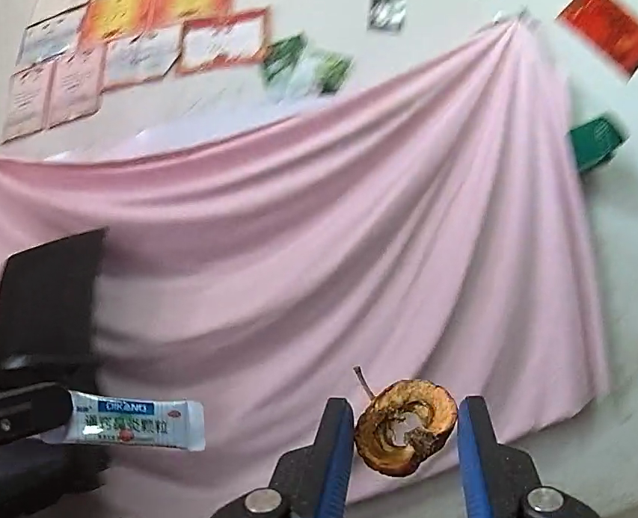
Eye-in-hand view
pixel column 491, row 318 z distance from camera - 101.9 cm
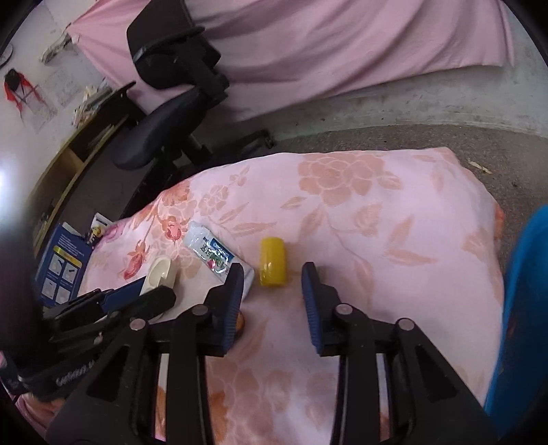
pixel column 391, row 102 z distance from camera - 70.9 cm
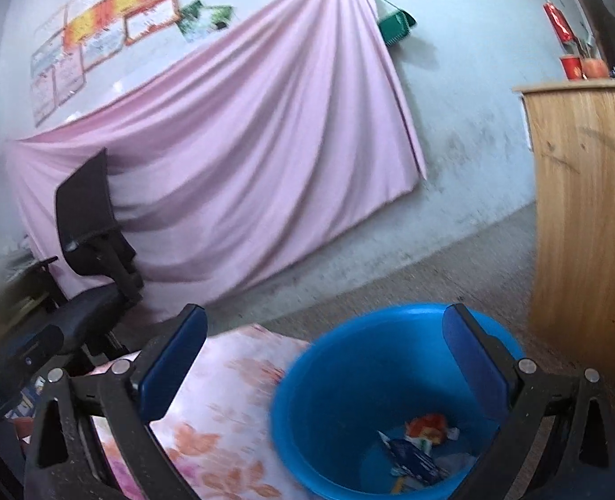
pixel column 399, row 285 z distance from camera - 117.3 cm
